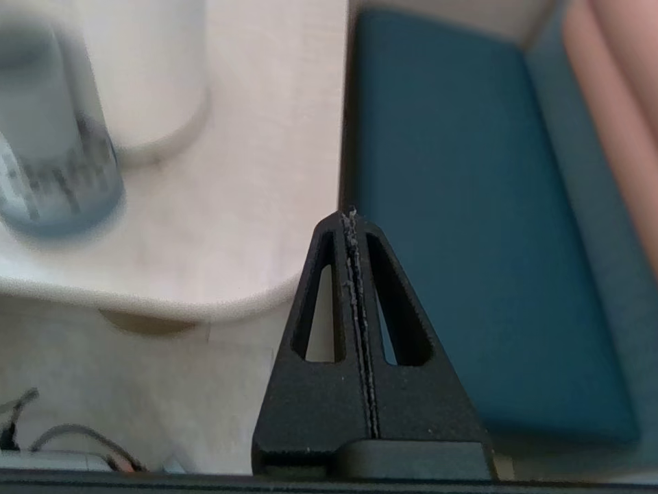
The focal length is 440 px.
What's the as-the-crow-flies distance from the point at x=480, y=73 to the tray @ x=51, y=189?
(A) 113.7 centimetres
(B) 214.9 centimetres
(C) 406.2 centimetres
(D) 767.9 centimetres
(A)
Which one's further back, the tray @ x=51, y=189 or the cup @ x=16, y=88?
(A) the cup
(B) the tray
(B)
Determine whether the point at x=480, y=73 is positioned at a distance of less than 300 centimetres from the camera.
(A) No
(B) Yes
(B)
I need to know: is the point at x=151, y=380 nearer the camera than the point at x=30, y=53 is?
(A) No
(B) Yes
(A)
Identify whichever of the point at x=33, y=76 and the point at x=3, y=348 lies farther from the camera.
(A) the point at x=33, y=76
(B) the point at x=3, y=348
(B)
nearer the camera? the point at x=160, y=193 or the point at x=18, y=138
(A) the point at x=18, y=138
(B) the point at x=160, y=193
(A)
distance the point at x=151, y=380 and the cup @ x=16, y=88
(A) 48.1 centimetres
(B) 86.4 centimetres
(C) 155.1 centimetres
(B)
